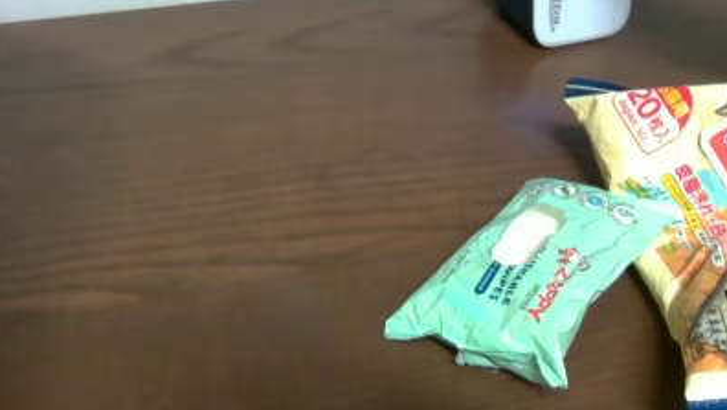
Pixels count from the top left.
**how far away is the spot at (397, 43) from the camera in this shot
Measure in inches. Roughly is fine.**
19

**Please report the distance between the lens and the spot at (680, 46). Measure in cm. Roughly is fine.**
46

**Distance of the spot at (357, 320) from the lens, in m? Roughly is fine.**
0.27

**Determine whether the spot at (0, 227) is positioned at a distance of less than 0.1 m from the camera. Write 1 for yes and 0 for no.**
0

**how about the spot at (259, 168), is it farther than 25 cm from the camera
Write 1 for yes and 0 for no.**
1

